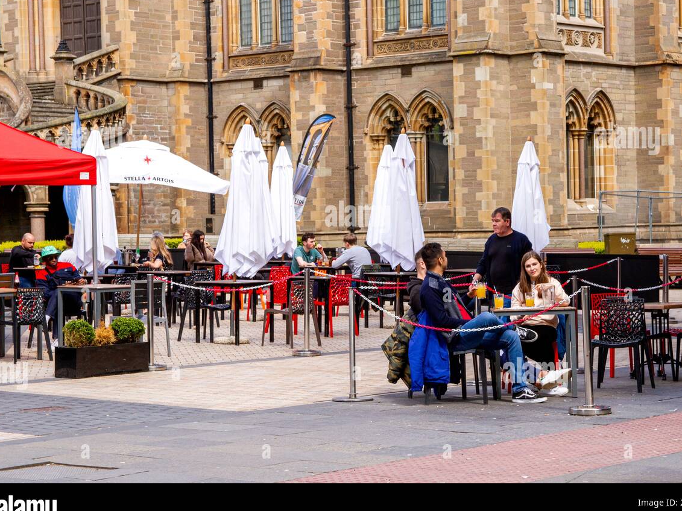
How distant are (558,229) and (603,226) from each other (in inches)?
90.2

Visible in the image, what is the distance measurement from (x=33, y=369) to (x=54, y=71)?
75.3ft

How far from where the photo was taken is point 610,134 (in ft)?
109

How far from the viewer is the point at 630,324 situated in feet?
42.5

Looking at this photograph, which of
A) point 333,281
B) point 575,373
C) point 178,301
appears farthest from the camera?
point 178,301

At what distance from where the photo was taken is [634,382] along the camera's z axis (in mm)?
13659

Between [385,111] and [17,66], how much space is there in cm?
1177

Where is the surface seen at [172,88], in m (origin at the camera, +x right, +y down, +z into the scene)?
(-4.80, -4.74, 35.94)

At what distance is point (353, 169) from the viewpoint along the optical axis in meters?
33.6

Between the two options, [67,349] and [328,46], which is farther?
[328,46]

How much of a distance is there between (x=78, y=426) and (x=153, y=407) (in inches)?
50.2

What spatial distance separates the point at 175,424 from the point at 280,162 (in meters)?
12.4

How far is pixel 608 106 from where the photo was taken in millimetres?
33036

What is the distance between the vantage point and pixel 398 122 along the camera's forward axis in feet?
110

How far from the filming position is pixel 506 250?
45.9ft

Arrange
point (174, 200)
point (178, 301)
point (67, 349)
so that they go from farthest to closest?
point (174, 200)
point (178, 301)
point (67, 349)

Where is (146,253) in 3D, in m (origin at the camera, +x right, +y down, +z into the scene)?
(-4.37, -0.05, 28.40)

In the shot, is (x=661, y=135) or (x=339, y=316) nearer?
(x=339, y=316)

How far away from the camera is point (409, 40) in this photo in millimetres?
32841

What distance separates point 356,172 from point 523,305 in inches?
828

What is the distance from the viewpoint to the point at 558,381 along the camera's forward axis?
12.7 meters

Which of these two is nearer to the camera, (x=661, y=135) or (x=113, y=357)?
(x=113, y=357)

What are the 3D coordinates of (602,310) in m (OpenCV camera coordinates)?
(2.70, 0.57, 13.02)
